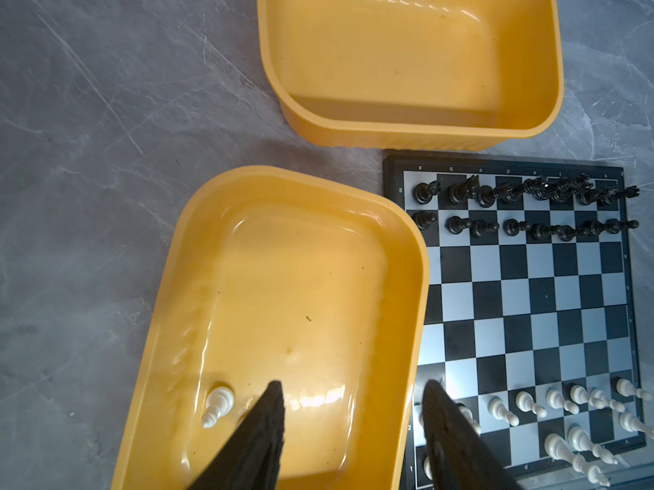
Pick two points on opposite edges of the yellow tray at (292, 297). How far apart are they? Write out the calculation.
Real size ≈ 16.2 cm
Opposite edges: (151, 321), (415, 364)
Size in pixels = √((415 − 151)² + (364 − 321)²) = 267 px
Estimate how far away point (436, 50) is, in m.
0.278
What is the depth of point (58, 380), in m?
0.197
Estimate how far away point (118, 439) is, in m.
0.203
